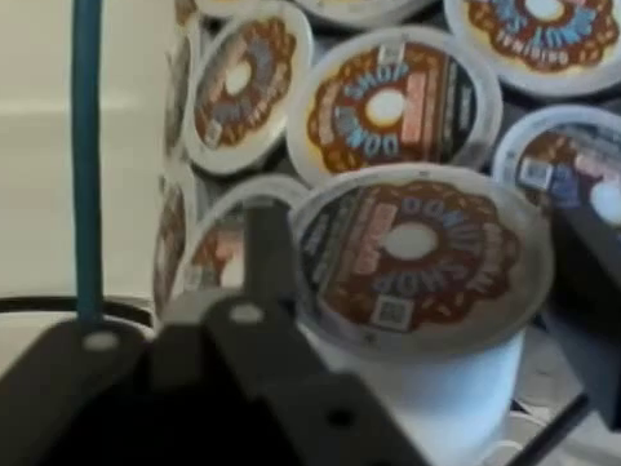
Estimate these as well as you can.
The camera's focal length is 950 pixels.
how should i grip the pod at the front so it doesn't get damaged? gently by its sides, without pressing the lid
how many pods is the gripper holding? just one
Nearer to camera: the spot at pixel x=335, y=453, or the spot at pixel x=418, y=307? Closer: the spot at pixel x=335, y=453
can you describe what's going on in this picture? a dark gripper is around a white pod with a donut printed on its lid. more pods with similar lids are packed together behind it, and a teal vertical strip runs down the left side against a pale background.
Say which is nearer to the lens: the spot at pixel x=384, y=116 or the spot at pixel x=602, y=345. The spot at pixel x=602, y=345 is closer to the camera.
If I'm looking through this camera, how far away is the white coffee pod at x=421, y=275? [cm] About 18.5 centimeters from the camera.
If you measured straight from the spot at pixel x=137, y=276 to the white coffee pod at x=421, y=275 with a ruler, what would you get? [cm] It's about 40.4 centimeters.
